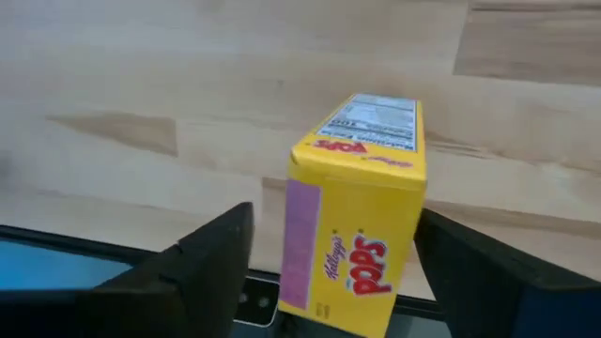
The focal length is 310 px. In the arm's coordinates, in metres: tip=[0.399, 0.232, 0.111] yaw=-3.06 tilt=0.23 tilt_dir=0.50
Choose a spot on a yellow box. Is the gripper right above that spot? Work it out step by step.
Yellow box: at (355, 188)
Spot straight below the gripper: (335, 221)
Offset right in the picture ≈ 0.007 m
Offset up in the picture ≈ 0.019 m
Picture right, in the arm's axes = (cos(yaw), sin(yaw)) = (cos(-3.06), sin(-3.06)) = (-0.997, -0.082)
Picture up, in the arm's axes = (-sin(yaw), cos(yaw)) = (0.082, -0.997)
Move = offset right × picture right + offset up × picture up = 0.007 × (-0.997, -0.082) + 0.019 × (0.082, -0.997) = (-0.005, -0.020) m
Target = tip + move = (0.399, 0.232) + (-0.005, -0.020) = (0.394, 0.212) m
Distance to move = √((-0.005)² + (-0.020)²) = 0.021 m
Lined up (within 0.02 m)? 0.021 ≥ 0.02, so no
